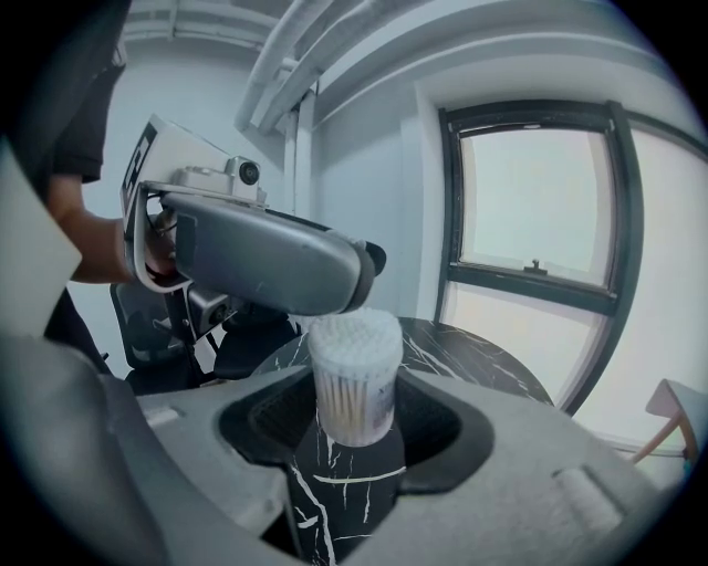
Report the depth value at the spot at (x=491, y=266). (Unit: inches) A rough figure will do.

It's about 28 inches away.

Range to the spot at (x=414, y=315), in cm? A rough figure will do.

Roughly 73 centimetres.

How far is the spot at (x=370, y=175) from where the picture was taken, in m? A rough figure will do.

Looks like 0.75 metres.

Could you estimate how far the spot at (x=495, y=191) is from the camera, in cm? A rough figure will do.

About 64 centimetres.

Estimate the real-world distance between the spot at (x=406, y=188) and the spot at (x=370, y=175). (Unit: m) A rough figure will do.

Somewhere around 0.24 metres.

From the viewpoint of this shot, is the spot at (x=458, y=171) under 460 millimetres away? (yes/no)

No.

